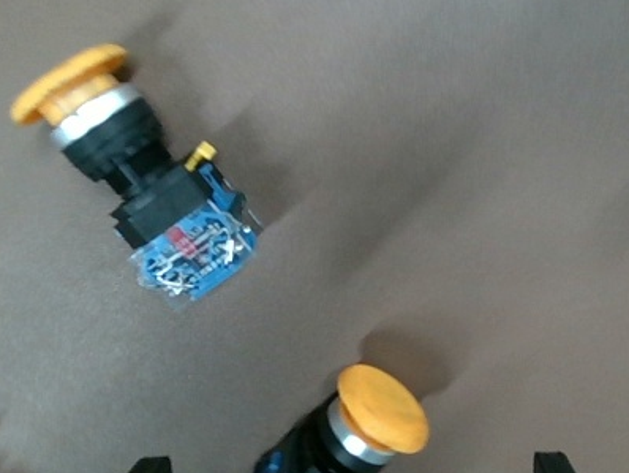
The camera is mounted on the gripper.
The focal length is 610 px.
In the actual world, the point at (569, 43) is how far from the point at (623, 375)?
(a) 6.8 cm
(b) 12.8 cm

b

In the actual world, the point at (572, 435) is how far from the point at (460, 127)?
(a) 9.3 cm
(b) 13.3 cm

b

In the actual world, the point at (16, 163) is how far from the point at (361, 230)?
(a) 4.1 cm
(b) 7.0 cm
(c) 11.9 cm

c

camera to the point at (361, 230) distance pls
(a) 21.8 cm
(b) 104.7 cm
(c) 47.8 cm

a

what is distance of the point at (460, 127) to the camera
(a) 29.0 cm
(b) 20.5 cm
(c) 40.9 cm
(d) 14.5 cm

b

